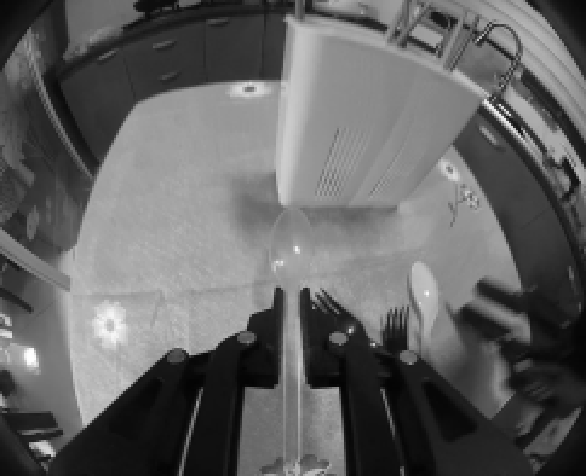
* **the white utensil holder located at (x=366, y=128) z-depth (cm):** 12.4
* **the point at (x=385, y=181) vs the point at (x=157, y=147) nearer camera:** point at (x=385, y=181)
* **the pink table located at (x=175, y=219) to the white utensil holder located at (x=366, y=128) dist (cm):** 17.4
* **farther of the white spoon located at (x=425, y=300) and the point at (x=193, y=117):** point at (x=193, y=117)
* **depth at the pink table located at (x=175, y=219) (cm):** 18.8
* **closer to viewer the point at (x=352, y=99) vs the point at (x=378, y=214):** point at (x=352, y=99)
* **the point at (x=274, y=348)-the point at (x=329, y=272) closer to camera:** point at (x=274, y=348)
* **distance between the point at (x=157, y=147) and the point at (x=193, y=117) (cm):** 7.1
